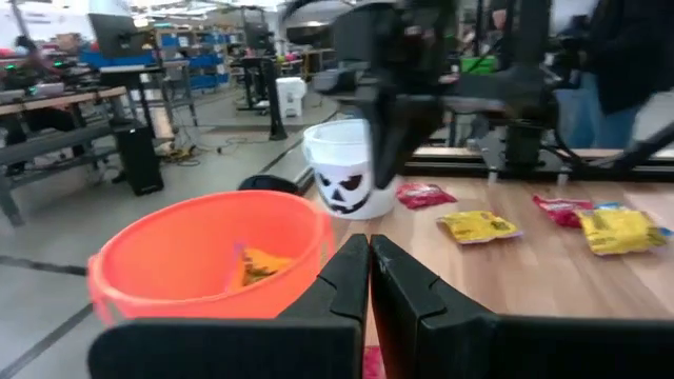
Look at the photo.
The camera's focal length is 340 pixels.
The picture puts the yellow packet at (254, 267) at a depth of 29.1cm.
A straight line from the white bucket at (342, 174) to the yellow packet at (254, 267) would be 19.7cm long.
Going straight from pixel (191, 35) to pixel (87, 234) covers 378.5cm.
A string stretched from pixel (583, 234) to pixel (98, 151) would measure 400.9cm.
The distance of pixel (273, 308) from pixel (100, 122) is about 385.8cm.
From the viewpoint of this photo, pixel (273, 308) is 19.0cm away.
